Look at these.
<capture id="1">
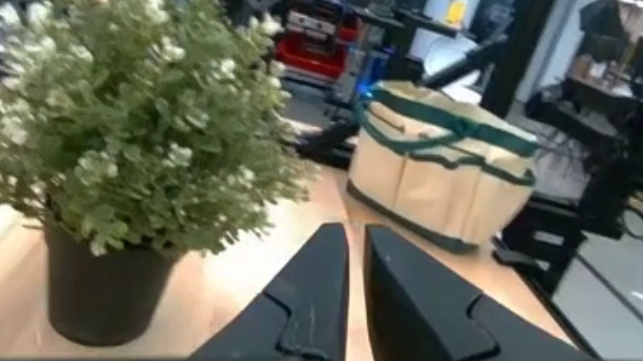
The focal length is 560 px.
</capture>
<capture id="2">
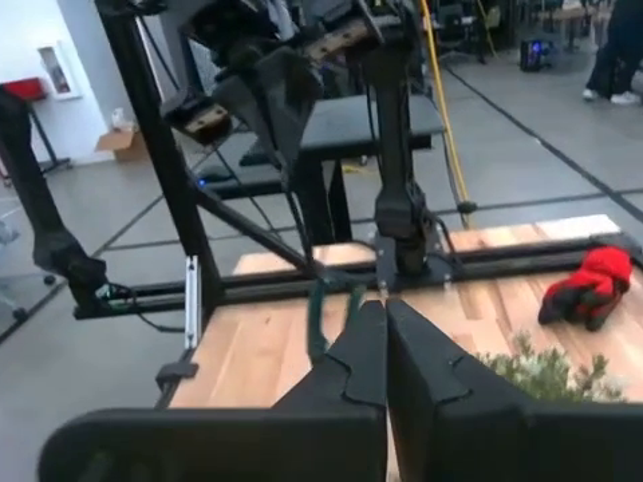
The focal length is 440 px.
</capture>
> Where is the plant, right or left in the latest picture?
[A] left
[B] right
B
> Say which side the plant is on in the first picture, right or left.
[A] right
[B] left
B
